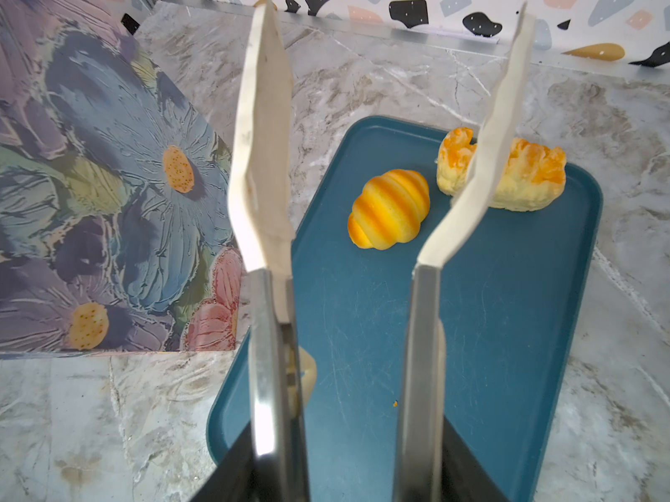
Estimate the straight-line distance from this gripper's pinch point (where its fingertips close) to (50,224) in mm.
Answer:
176

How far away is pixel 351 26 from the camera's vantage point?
1.344ft

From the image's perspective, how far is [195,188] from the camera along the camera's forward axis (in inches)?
10.42

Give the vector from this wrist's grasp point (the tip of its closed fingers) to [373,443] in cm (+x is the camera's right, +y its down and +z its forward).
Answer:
(2.9, 10.6, 15.0)

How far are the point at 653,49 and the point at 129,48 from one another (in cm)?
51.6

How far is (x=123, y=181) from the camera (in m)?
0.193

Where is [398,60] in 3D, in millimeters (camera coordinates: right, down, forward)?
(85, -238, 371)

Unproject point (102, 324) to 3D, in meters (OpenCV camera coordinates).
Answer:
(-0.144, 0.043, 0.183)

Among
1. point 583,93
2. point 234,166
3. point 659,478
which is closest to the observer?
point 234,166

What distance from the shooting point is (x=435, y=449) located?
6.0 centimetres

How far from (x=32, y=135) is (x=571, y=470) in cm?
40.4

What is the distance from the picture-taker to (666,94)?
0.902ft

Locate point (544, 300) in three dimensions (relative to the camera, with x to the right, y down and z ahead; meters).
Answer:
(0.190, 0.042, 0.245)

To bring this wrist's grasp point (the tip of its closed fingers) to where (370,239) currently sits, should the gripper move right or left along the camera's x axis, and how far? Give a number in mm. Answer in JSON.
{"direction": "right", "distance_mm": 30}

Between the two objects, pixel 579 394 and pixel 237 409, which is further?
pixel 237 409

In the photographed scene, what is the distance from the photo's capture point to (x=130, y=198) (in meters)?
0.197

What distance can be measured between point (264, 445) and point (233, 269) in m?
0.273

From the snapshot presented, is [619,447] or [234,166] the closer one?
[234,166]

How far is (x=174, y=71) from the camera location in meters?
0.469

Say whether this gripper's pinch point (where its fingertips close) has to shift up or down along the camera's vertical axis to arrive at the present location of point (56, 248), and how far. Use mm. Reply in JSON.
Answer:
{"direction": "up", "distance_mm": 52}

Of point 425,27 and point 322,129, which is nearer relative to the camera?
point 322,129

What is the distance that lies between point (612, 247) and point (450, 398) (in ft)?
0.656

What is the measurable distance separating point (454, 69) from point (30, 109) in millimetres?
391

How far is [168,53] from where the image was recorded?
0.489 metres

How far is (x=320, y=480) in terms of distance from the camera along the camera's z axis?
24.8cm

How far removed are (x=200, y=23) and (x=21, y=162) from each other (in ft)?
1.590

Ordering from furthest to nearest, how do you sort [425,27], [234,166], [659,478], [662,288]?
1. [425,27]
2. [662,288]
3. [659,478]
4. [234,166]
